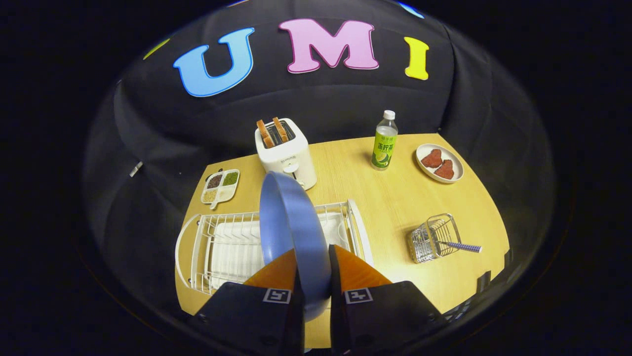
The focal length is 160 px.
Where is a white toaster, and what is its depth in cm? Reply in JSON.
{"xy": [286, 154], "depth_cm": 34.1}
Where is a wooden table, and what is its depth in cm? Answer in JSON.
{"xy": [390, 207], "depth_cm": 39.8}
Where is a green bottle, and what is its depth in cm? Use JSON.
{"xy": [384, 141], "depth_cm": 40.0}
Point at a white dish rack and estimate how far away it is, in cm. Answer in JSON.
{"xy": [217, 246], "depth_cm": 33.5}
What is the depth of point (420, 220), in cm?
35.9
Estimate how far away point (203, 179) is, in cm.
54.2
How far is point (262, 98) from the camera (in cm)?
46.9
